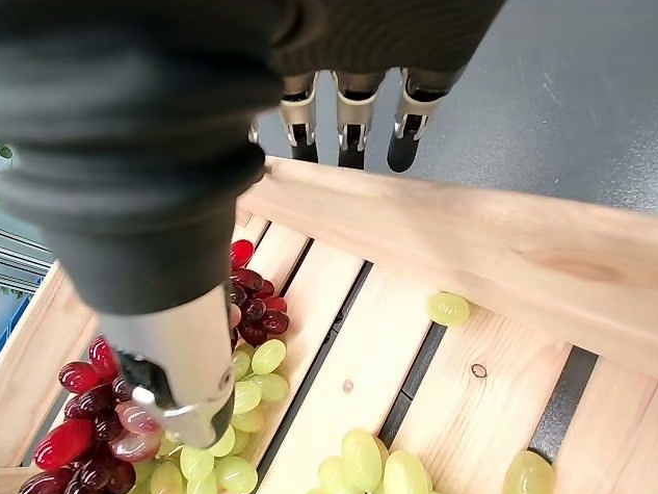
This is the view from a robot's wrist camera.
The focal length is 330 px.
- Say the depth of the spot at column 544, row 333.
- 155 mm
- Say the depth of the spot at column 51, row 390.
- 267 mm
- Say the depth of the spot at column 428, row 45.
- 70 mm
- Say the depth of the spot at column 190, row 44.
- 41 mm
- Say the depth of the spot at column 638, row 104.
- 173 mm
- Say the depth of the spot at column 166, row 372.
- 65 mm
